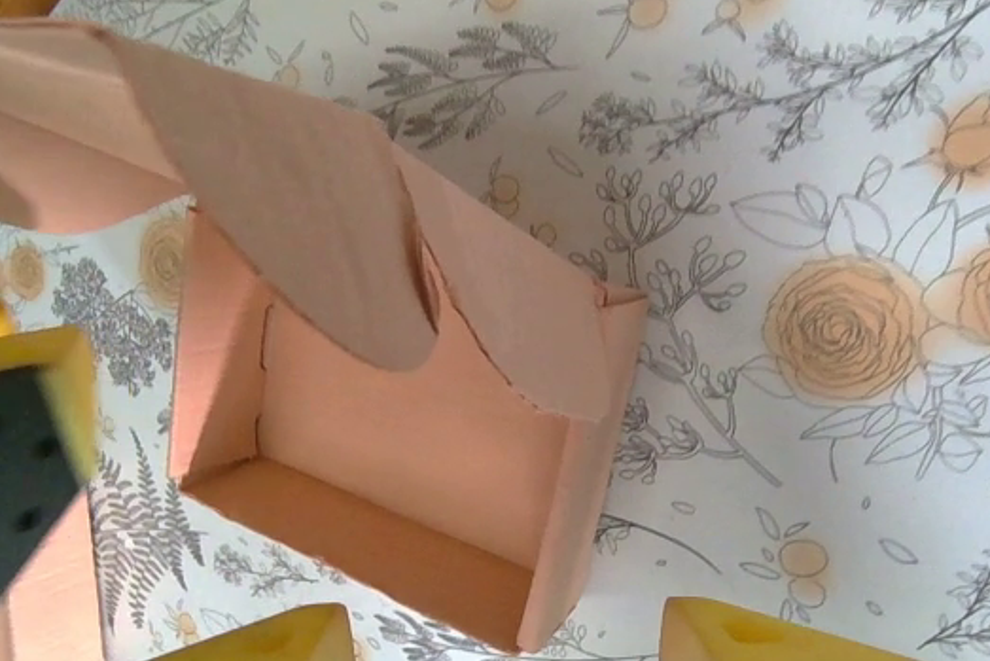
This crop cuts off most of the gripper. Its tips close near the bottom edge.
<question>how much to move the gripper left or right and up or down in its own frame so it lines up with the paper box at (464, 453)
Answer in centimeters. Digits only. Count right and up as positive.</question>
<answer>(-1.1, -6.5)</answer>
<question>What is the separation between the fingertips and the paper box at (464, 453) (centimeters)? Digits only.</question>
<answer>15.8</answer>
